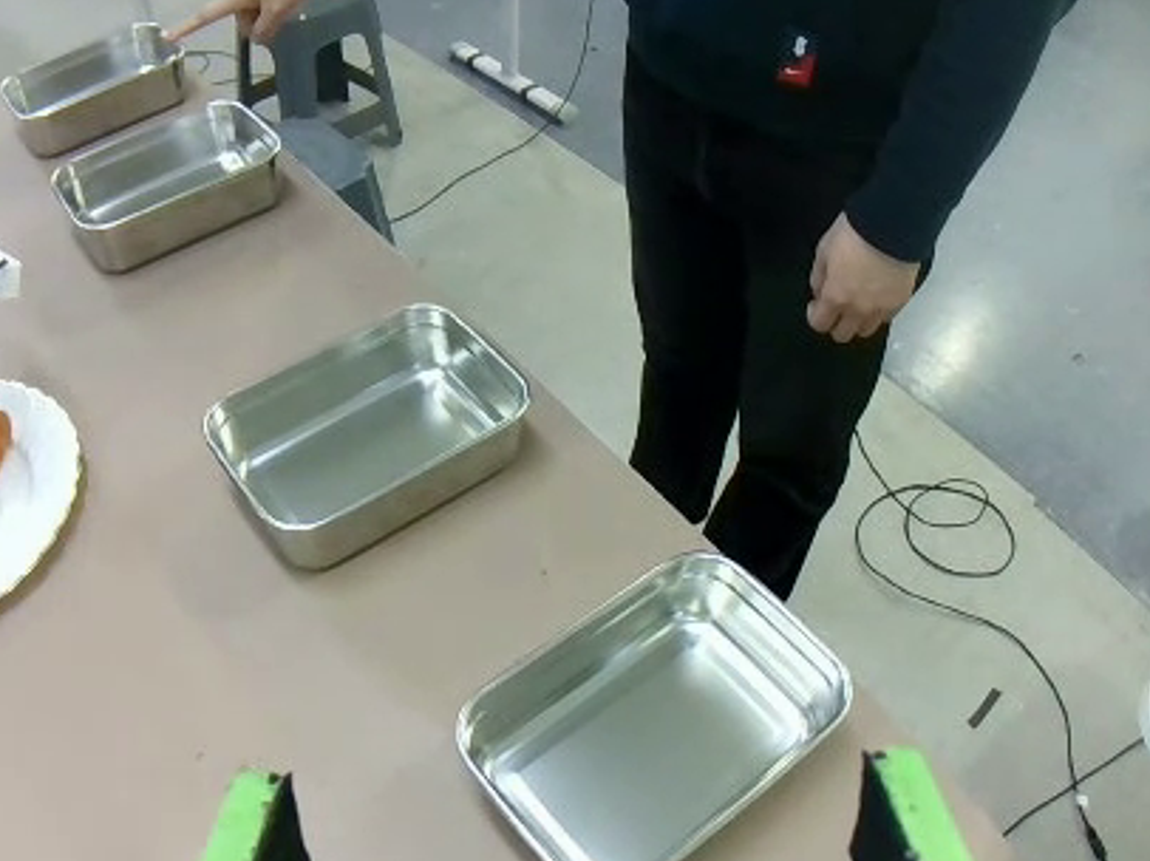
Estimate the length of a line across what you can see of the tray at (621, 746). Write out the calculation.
Real size ~ 18.3 cm
Edge pixels: (519, 828), (782, 608)
Size in the image = sqrt((782 - 519)**2 + (828 - 608)**2) = 343 px
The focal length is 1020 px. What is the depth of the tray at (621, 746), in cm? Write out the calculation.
Depth = focal length * real size / size in the image = 1020 * 18.3 / 343 = 54.4 cm
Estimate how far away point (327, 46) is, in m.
2.29
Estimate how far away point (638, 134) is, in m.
1.03
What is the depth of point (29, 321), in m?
0.76
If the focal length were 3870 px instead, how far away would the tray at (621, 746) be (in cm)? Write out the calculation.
Depth = focal length * real size / size in the image = 3870 * 18.3 / 343 = 206.5 cm
